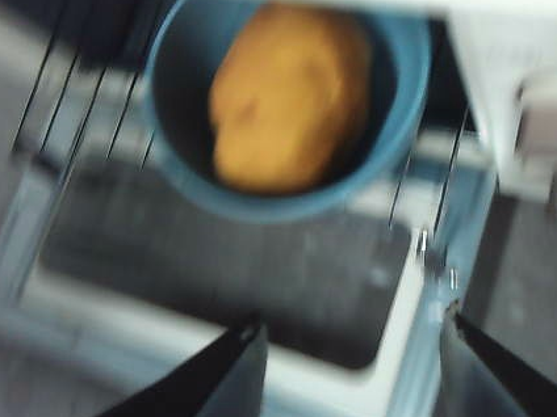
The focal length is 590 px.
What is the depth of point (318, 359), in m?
0.34
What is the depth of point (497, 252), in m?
0.33
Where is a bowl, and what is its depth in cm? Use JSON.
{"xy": [200, 29], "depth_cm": 26.7}
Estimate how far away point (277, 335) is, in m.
0.35
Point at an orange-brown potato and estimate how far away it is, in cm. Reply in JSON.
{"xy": [289, 83], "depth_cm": 22.5}
